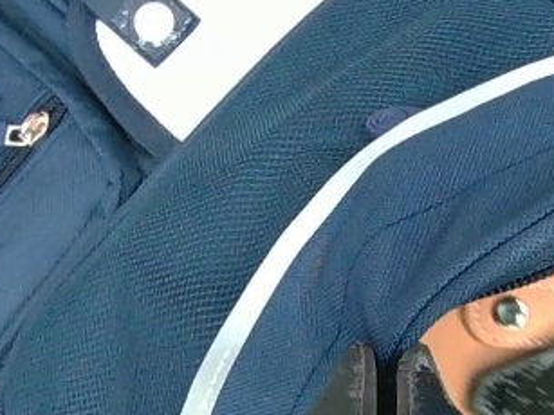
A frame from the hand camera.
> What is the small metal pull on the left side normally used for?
Opening and closing a zipper.
> What's the range from the camera to pixel x=78, y=38?
The camera is 11.9 in from pixel x=78, y=38.
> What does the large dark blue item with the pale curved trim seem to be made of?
It seems to be made of woven fabric.
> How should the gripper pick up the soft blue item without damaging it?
Pinch a fold and lift gently.
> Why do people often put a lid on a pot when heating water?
A lid keeps the heat in, so the water boils sooner.
> How far into the scene is the spot @ x=531, y=325, counting from the camera?
7.8 in from the camera.
> Depth of pixel x=193, y=2 from the viewer?
Pixel x=193, y=2 sits about 11.6 in away.
